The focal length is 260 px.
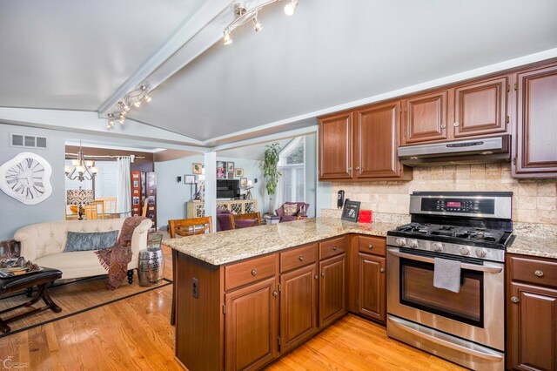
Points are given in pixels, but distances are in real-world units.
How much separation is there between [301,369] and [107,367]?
143 cm

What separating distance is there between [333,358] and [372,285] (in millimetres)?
736

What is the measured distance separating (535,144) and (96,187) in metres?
9.19

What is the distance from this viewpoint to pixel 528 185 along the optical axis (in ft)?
6.93

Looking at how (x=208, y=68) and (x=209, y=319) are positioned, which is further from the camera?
(x=208, y=68)

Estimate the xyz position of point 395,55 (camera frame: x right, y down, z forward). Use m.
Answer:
(0.91, -1.01, 2.00)

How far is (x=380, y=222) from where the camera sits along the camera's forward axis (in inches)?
113

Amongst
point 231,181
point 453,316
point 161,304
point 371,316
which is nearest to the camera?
point 453,316

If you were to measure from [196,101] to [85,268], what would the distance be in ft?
8.13

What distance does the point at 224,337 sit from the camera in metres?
1.55

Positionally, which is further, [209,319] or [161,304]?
[161,304]

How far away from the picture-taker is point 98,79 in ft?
8.55

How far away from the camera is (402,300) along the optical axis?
2164 mm

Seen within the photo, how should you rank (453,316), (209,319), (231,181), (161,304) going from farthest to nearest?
(231,181) > (161,304) > (453,316) > (209,319)

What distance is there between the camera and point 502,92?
1.97 metres

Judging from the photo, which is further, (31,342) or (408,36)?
(31,342)

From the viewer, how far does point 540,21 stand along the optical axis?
1.55m

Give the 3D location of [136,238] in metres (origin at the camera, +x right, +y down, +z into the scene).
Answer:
(-1.97, 0.73, 3.56)

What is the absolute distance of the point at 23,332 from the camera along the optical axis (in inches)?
92.7

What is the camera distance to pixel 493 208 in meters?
2.20

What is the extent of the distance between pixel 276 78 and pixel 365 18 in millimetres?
1049

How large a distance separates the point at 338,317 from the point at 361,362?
1.71 feet

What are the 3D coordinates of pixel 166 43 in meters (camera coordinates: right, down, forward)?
(-0.86, -1.09, 1.97)
